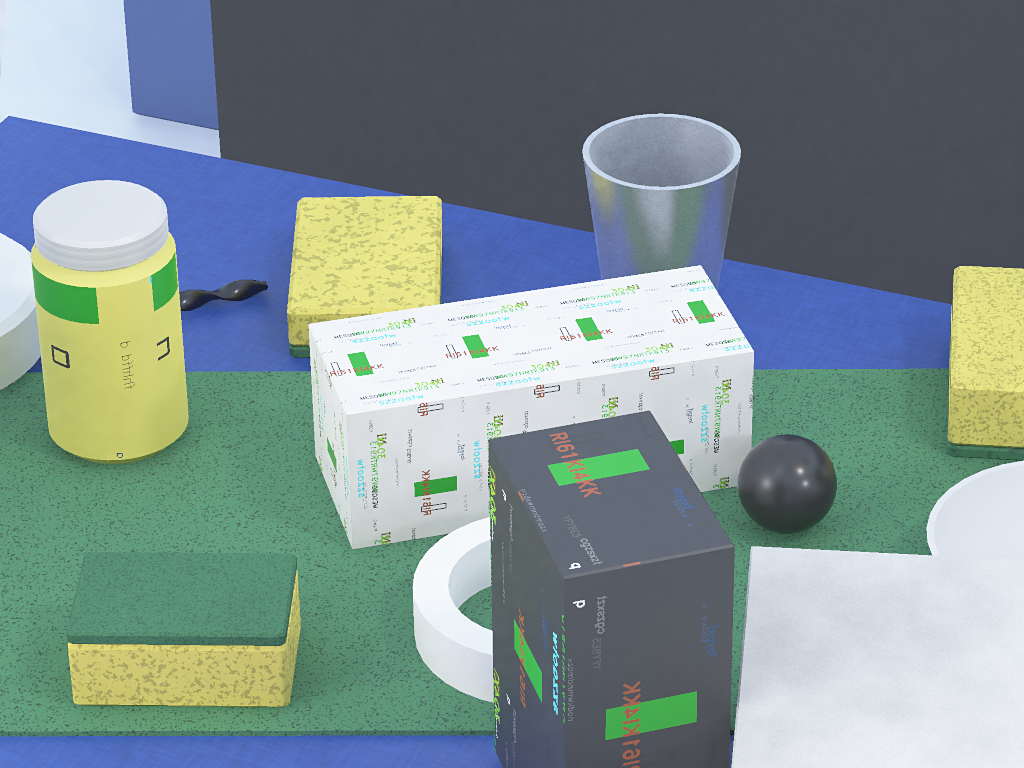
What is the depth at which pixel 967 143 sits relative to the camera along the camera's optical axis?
6.228ft

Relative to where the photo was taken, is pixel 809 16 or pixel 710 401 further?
pixel 809 16

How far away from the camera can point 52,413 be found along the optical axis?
1.544 meters

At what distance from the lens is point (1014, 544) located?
147.6cm

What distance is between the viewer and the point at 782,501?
1469 mm

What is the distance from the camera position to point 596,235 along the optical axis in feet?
5.328

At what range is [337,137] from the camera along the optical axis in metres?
2.068

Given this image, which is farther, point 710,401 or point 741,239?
point 741,239

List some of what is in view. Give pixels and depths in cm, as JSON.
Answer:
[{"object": "sponge", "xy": [184, 629], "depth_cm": 138.0}, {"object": "cup", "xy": [660, 193], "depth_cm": 158.0}]

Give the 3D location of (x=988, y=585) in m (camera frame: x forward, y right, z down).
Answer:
(1.332, 0.183, 0.077)

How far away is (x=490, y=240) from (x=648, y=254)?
0.134 meters

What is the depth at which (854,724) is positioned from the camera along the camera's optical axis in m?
1.261

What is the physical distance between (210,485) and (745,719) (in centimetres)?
35.4

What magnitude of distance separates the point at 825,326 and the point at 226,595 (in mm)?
376

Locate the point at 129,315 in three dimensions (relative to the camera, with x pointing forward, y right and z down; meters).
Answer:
(1.502, -0.166, -0.030)

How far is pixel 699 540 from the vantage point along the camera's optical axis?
4.048 feet

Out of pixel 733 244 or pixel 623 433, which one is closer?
pixel 623 433

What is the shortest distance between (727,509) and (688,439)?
0.036 metres
